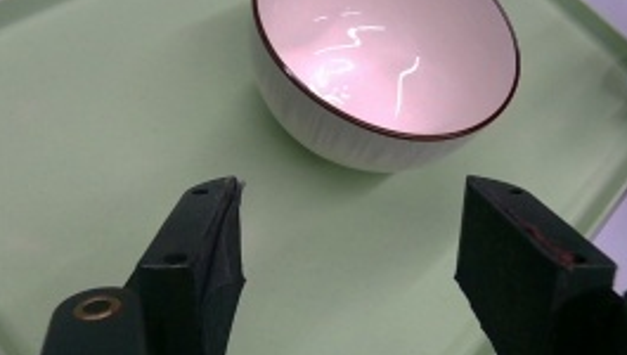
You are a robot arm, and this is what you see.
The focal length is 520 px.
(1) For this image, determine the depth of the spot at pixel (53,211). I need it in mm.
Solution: 205 mm
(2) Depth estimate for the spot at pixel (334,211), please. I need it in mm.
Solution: 240 mm
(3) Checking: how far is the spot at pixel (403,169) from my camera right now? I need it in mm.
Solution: 210 mm
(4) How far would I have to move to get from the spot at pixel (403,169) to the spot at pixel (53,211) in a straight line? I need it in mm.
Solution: 143 mm
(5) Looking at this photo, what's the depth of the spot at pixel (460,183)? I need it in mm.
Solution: 267 mm
